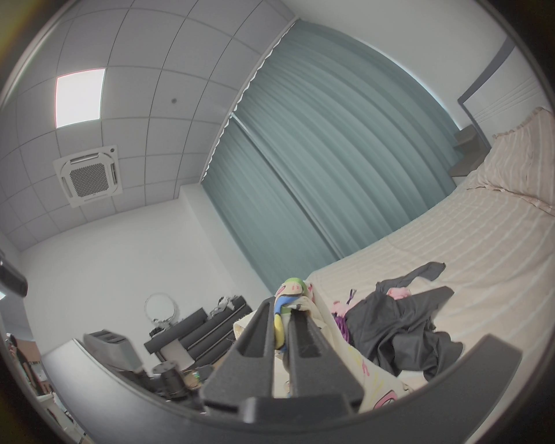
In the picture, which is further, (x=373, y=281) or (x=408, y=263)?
(x=373, y=281)

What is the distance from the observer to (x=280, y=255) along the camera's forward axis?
2170 millimetres

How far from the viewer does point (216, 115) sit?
1.872 m

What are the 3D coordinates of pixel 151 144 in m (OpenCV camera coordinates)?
(-1.745, -1.065, 1.541)

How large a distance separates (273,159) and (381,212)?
1353 millimetres

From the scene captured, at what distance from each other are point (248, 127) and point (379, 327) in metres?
2.352

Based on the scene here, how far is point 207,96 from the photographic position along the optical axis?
4.948 feet

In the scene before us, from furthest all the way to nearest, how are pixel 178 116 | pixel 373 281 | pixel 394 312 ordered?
pixel 178 116
pixel 373 281
pixel 394 312

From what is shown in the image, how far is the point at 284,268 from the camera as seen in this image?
2.189 metres

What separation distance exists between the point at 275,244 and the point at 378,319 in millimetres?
1858

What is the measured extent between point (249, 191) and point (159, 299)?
7.190 feet

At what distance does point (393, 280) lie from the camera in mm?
526

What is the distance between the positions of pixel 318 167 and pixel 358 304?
1370mm

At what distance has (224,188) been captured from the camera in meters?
2.514

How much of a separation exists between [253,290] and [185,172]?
247.6 cm

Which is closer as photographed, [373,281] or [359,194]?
[373,281]

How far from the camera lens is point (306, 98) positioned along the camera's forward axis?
4.318 ft

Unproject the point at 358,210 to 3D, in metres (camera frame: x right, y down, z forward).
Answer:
(0.805, -0.114, 1.380)

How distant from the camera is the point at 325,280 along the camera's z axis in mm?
1114

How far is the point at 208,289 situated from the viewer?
2324 millimetres

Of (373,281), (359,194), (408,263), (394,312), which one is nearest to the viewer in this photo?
(394,312)

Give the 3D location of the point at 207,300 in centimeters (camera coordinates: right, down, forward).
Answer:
(-116.9, 132.5, 222.2)

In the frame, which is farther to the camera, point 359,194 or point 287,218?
point 287,218
